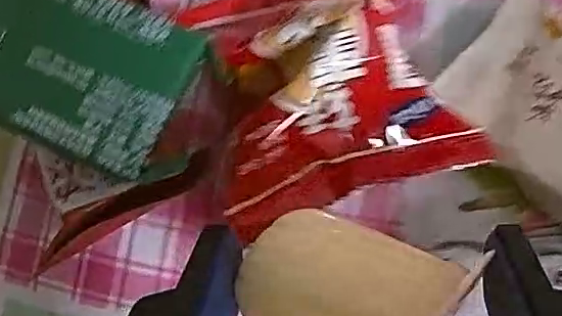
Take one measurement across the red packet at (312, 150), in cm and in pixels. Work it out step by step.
Real span ~ 5.8 cm
Endpoints: (228, 205), (423, 80)
Apparent span = sqrt((423 - 228)**2 + (205 - 80)**2) = 232 px
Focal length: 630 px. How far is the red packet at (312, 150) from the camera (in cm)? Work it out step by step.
Depth = focal length * real span / apparent span = 630 * 5.8 / 232 = 15.8 cm
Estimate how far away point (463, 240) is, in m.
0.189
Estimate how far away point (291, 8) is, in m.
0.184
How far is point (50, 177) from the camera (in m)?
0.158
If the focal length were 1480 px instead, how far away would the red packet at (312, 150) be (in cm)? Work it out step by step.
Depth = focal length * real span / apparent span = 1480 * 5.8 / 232 = 37.0 cm
